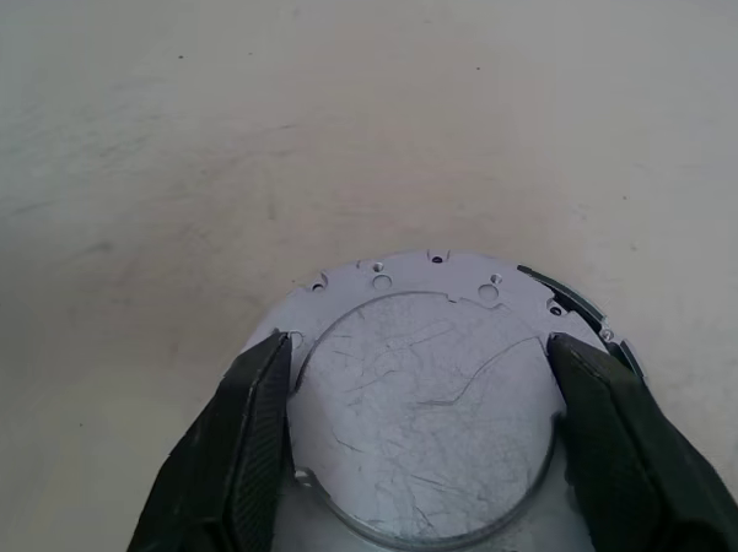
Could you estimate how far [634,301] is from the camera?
0.467 feet

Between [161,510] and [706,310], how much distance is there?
148 mm

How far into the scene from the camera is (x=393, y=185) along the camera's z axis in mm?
182

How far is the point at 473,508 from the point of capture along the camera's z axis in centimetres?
8.3

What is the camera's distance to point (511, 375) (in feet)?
0.311

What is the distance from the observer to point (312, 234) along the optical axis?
0.566 ft

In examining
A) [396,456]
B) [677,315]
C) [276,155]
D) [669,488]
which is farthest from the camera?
[276,155]

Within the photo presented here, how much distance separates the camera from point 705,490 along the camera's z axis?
0.062 metres

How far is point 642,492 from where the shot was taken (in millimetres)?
65

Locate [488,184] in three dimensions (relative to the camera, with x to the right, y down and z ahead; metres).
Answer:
(0.044, -0.033, 0.176)

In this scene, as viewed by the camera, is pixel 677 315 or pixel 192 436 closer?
pixel 192 436

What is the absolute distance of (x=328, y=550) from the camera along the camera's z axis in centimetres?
8.3

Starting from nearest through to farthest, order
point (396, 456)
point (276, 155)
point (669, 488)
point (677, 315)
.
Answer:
point (669, 488)
point (396, 456)
point (677, 315)
point (276, 155)

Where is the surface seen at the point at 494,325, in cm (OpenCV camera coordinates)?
(2.7, 1.1, 10.3)

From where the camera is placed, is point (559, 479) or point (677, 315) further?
point (677, 315)

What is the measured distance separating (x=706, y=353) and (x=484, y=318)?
0.242 ft

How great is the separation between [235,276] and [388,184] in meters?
0.066

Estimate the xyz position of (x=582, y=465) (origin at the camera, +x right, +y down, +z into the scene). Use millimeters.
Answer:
(38, 33, 83)

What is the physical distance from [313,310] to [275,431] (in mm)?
31

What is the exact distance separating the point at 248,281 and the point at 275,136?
73mm

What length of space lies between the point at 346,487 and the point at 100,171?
18.7 cm

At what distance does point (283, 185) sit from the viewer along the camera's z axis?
18.7 centimetres

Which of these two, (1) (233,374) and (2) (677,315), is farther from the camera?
(2) (677,315)
